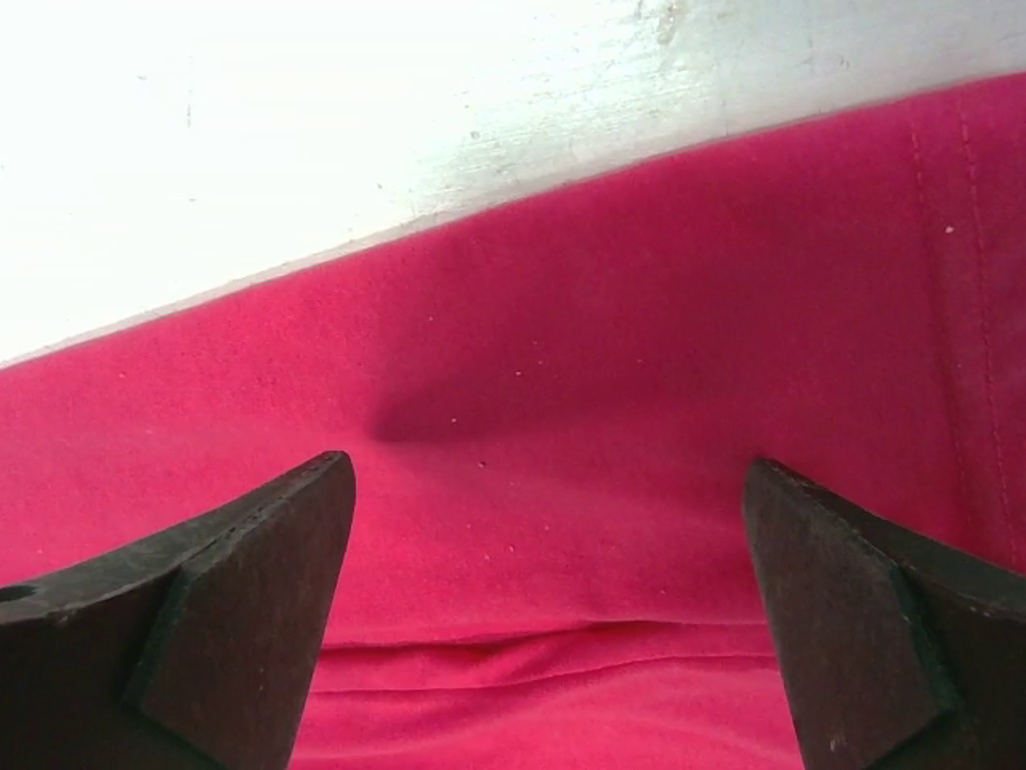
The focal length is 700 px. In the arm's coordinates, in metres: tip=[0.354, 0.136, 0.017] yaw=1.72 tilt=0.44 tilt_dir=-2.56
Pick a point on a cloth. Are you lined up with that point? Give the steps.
Cloth: at (784, 297)
Going straight down, the gripper lands at: (551, 455)
Error right in the image ≈ 0.044 m
Error up in the image ≈ 0.039 m
Image right, in the arm's axes = (cos(yaw), sin(yaw)) = (cos(1.72), sin(1.72)) = (-0.149, 0.989)
Image up, in the arm's axes = (-sin(yaw), cos(yaw)) = (-0.989, -0.149)
Move = error right * image right + error up * image up = 0.044 * (-0.149, 0.989) + 0.039 * (-0.989, -0.149) = (-0.045, 0.038) m
New position = tip + move = (0.354, 0.136) + (-0.045, 0.038) = (0.309, 0.174) m
Length of the move = sqrt((-0.045)^2 + 0.038^2) = 0.059 m
Lined up (within 0.02 m)? 0.059 >= 0.02, so no
